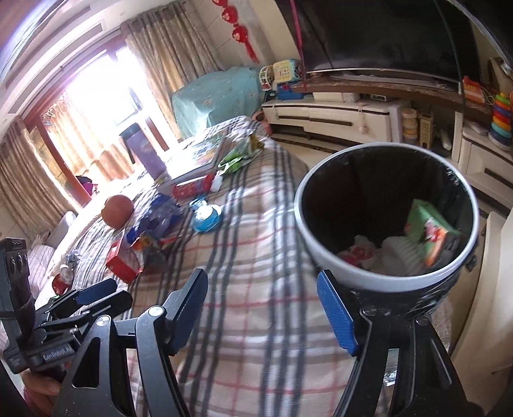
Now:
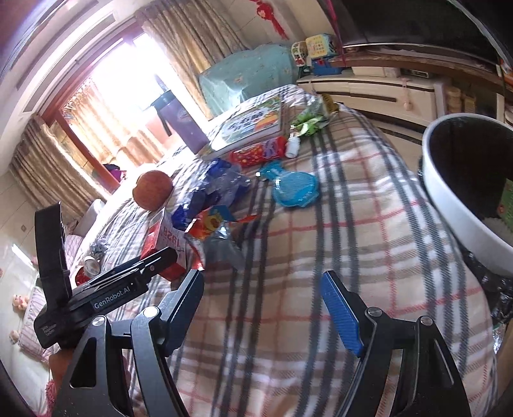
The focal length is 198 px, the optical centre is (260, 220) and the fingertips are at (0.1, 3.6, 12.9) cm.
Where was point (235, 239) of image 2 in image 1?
[165, 253]
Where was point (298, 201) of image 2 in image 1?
[203, 228]
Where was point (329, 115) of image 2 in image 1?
[254, 153]
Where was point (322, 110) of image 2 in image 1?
[247, 149]
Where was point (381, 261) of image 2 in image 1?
[246, 271]
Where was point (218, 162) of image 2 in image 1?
[159, 196]
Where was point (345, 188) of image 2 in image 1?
[239, 218]
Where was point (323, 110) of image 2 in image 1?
[248, 149]
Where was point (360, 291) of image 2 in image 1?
[227, 289]
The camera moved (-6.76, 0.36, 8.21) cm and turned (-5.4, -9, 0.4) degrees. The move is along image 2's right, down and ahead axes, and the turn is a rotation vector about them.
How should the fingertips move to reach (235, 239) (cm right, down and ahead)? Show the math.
Match in image 1: (165, 253)
Lens distortion: too large to triangulate
Estimated depth ≈ 19.9 cm
Right of the camera = (x - centre x) * depth / focal length = (235 - 260) * 19.9 / 198 = -2.5 cm
Down from the camera = (y - centre y) * depth / focal length = (239 - 220) * 19.9 / 198 = 1.9 cm
Offset = (right, down, depth) - fingertips = (-2.5, 1.9, 19.9) - (0.1, 3.6, 12.9) = (-2.6, -1.7, 7.0) cm
Between the fingers? no
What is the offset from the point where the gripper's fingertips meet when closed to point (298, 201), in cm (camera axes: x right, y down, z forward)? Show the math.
Match in image 1: (203, 228)
Lens distortion: small
Corrected for the turn = (203, 228) rotated by (5.4, 9, -0.4) degrees = (235, 210)
Parallax in x = 235 - 298 = -63 px
Pixels from centre = 235 - 260 = -25 px
Depth = (focal length * move right - pixels from centre * move ahead) / parallax = (198 * (-6.76) - (-25) * 8.21) / (-63) = (-1338.48 - (-205.25)) / (-63) = -1133.23 / (-63) = 18.0 cm
Right of the camera = (x - centre x) * depth / focal length = (298 - 260) * 18.0 / 198 = 3.5 cm
Down from the camera = (y - centre y) * depth / focal length = (201 - 220) * 18.0 / 198 = -1.7 cm
Offset = (right, down, depth) - fingertips = (3.5, -1.7, 18.0) - (0.1, 3.6, 12.9) = (3.4, -5.3, 5.1) cm
Between the fingers? no
